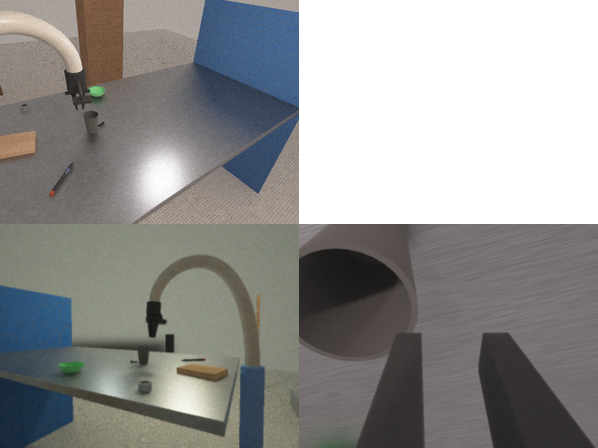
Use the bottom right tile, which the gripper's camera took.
[request] Based on this wrist cam shot, is the cup @ (350, 285) left of where the TCP is now?
[reply] yes
[request] Project the fingertip-to-cup @ (350, 285) vector onto the approach axis: how long is it in cm? No need to be exact.
[reply] 10 centimetres
